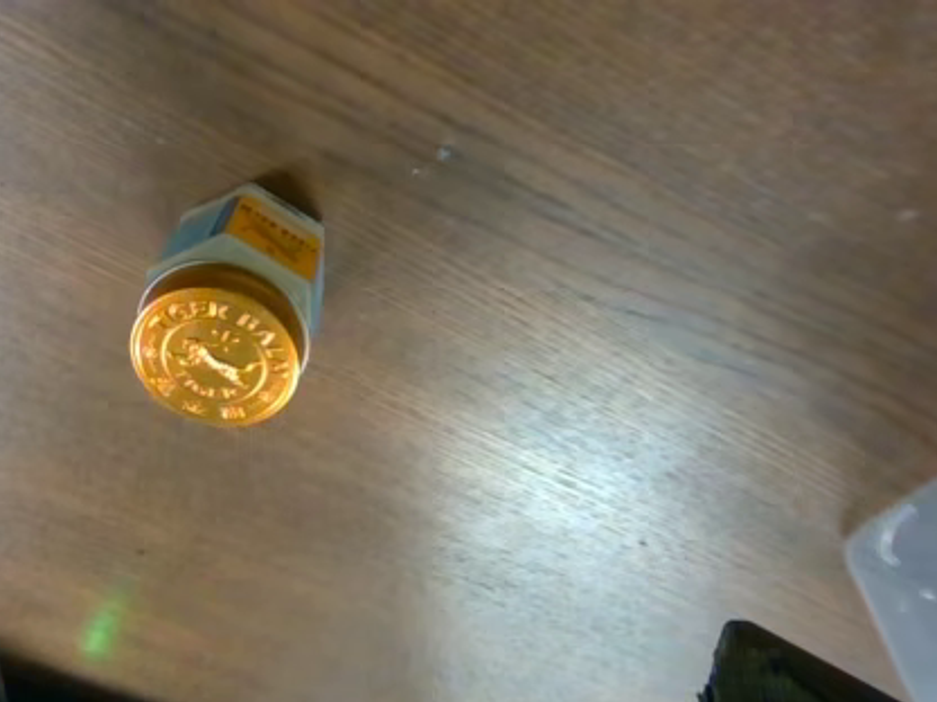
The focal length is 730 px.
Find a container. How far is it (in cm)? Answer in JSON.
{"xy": [221, 336], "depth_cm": 16.0}
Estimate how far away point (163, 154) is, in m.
0.19
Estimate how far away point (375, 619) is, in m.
0.31
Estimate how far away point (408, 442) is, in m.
0.24
